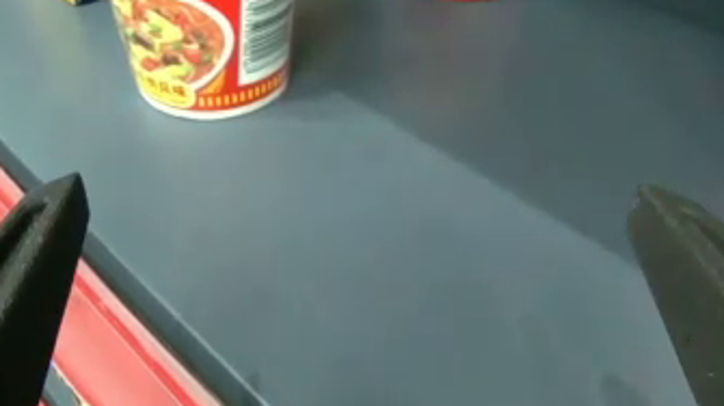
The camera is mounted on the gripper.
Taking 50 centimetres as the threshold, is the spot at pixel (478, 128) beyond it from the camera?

No.

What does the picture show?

A gripper's two dark fingers are open over a grey surface with a red and white instant noodle cup near the top and a red edge at the lower left.

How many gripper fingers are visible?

There are two gripper fingers visible.

